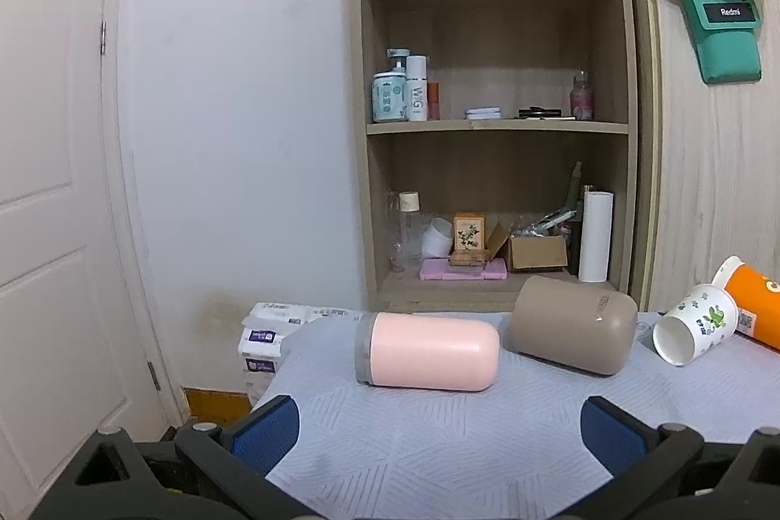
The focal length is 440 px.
Packing a shelf left to right in the order shown in the photo, does the orange paper cup @ <770, 307> go in after or before the taupe cup @ <575, 323>?
after
Were the orange paper cup @ <770, 307> swapped with the pink cup @ <429, 350>, would the orange paper cup @ <770, 307> move toward the right side of the frame?
no
After turning the image 90 degrees counterclockwise, is the taupe cup @ <575, 323> above or below the pink cup @ <429, 350>?
above
